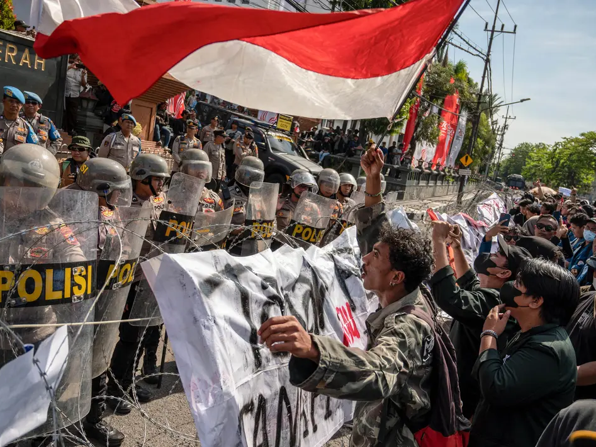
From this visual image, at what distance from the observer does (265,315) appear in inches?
96.4

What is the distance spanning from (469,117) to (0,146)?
36.2m

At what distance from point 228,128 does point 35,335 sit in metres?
13.6

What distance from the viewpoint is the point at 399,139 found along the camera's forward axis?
4088 centimetres

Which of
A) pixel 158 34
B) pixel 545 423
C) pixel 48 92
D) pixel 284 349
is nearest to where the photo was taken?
pixel 284 349

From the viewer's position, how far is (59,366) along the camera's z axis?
5.80 ft

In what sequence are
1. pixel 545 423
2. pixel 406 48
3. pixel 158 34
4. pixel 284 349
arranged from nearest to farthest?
pixel 284 349 < pixel 545 423 < pixel 158 34 < pixel 406 48

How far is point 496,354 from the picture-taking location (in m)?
2.51

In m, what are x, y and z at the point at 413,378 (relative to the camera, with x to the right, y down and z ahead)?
(0.53, 0.71, 2.25)

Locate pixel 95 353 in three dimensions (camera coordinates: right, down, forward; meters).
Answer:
(-1.27, 0.82, 3.15)

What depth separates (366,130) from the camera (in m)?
27.2

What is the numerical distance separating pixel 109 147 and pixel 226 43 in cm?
540

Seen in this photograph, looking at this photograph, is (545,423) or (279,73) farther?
(279,73)

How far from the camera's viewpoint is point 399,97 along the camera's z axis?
3768 mm

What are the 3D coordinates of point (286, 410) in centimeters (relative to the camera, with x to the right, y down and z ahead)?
(-6, 92, 244)

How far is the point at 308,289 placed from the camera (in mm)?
2886

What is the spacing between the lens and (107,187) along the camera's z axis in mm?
3946

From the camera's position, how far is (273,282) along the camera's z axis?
8.52 feet

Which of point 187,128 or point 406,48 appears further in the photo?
point 187,128

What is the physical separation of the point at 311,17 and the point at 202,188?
201 cm

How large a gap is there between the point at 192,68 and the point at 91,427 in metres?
2.64

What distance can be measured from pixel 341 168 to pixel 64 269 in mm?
19538

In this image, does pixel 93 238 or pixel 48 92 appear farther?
pixel 48 92
